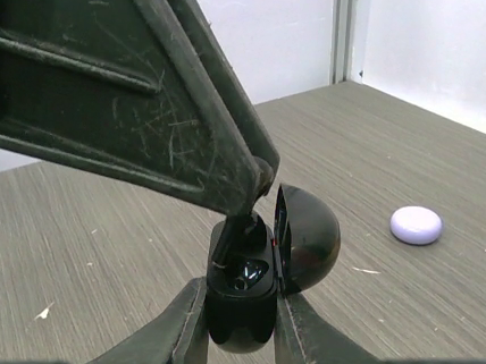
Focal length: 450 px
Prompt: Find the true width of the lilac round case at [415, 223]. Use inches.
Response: 2.0

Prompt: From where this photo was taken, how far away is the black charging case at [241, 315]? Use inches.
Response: 4.7

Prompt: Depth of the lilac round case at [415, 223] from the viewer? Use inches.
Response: 17.0

